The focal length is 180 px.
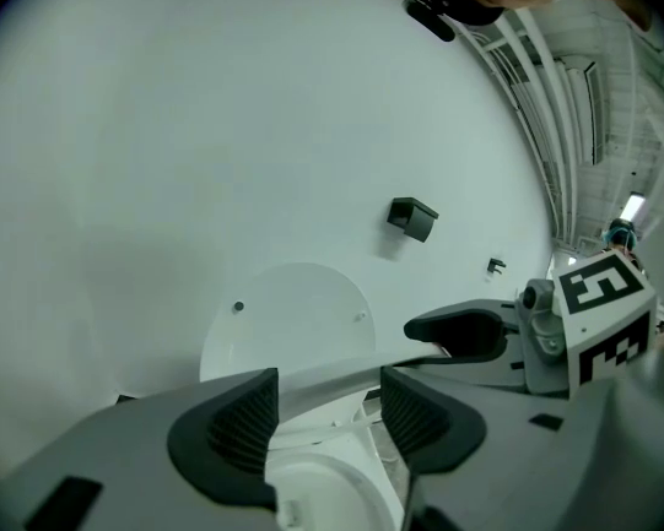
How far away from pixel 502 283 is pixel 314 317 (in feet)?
6.623

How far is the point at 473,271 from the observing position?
111.9 centimetres

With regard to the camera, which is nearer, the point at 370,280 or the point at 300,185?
the point at 300,185

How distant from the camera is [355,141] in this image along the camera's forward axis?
60.2 centimetres

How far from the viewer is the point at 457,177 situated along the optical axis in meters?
0.842

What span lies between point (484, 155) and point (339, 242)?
1.162 metres

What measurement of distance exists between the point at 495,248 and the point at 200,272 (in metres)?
1.847

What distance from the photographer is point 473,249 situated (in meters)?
1.052

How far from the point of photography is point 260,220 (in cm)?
55.3

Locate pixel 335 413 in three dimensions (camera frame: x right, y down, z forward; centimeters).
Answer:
(1.0, 37.0, 38.1)

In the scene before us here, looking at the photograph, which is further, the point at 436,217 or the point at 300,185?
the point at 436,217

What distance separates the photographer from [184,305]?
50.5cm

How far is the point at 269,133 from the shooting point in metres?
0.492

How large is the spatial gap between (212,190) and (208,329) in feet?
1.500

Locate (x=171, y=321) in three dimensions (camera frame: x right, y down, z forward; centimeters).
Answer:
(-54.7, 18.4, 49.2)

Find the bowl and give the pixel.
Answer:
(325, 519)

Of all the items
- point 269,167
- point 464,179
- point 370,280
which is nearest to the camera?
point 269,167

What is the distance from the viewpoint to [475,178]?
91.1 centimetres
